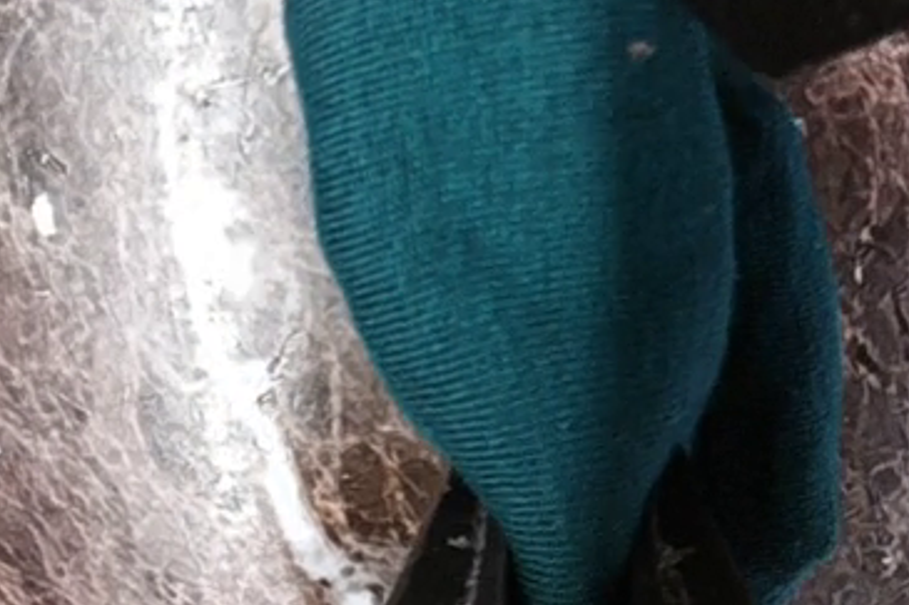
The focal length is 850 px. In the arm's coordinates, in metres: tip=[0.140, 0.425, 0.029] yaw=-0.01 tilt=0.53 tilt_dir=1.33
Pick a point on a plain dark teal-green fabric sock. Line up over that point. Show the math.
Plain dark teal-green fabric sock: pixel (569, 225)
Where the gripper would land: (569, 487)
Gap right in the picture: about -0.002 m
Gap up in the picture: about 0.028 m
Picture right, in the arm's axes = (cos(yaw), sin(yaw)) = (cos(-0.01), sin(-0.01)) = (1.000, -0.010)
Picture up, in the arm's axes = (-sin(yaw), cos(yaw)) = (0.010, 1.000)
Move = gap right * picture right + gap up * picture up = -0.002 * (1.000, -0.010) + 0.028 * (0.010, 1.000) = (-0.002, 0.028) m
Target = tip + move = (0.140, 0.425) + (-0.002, 0.028) = (0.138, 0.453) m
Length of the move = sqrt((-0.002)^2 + 0.028^2) = 0.028 m
Lined up to begin with (within 0.02 m)? 0.028 >= 0.02, so no
